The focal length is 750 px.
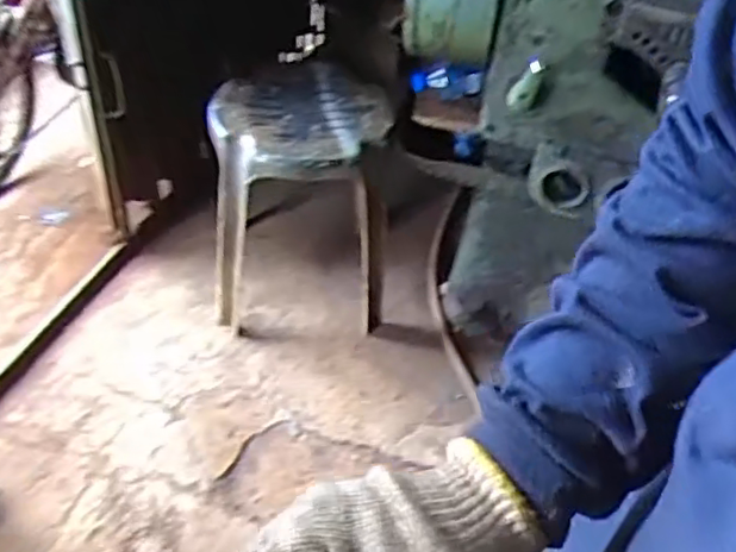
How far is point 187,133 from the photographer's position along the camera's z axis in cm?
175.0

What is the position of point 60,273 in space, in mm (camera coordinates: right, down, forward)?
(-651, -6, 1590)

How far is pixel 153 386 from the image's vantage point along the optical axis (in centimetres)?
137.2

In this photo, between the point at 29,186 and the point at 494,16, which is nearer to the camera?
the point at 494,16

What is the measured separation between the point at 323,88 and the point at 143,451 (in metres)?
0.69

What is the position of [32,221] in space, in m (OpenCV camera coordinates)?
(-0.743, -0.120, 1.667)

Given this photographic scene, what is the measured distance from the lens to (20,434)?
4.246ft

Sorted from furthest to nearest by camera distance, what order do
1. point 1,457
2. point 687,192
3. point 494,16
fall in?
1. point 1,457
2. point 494,16
3. point 687,192

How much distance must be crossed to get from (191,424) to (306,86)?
0.62m

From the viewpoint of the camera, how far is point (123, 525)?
3.935 feet

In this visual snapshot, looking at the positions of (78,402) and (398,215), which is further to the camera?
(398,215)

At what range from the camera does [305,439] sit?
131.8cm

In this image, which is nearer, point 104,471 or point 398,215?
point 104,471

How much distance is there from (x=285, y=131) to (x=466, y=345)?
1.850 feet

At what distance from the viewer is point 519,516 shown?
31.5cm

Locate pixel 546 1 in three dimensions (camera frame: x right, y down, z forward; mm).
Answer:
(234, -360, 987)

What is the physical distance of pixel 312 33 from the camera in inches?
81.45

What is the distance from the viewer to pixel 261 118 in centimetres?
122.8

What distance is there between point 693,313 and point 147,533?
1083mm

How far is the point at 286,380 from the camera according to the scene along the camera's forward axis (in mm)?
1399

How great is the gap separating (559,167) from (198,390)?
0.74 m

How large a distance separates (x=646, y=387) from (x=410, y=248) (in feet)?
4.73

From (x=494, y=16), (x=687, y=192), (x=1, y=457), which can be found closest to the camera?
(x=687, y=192)
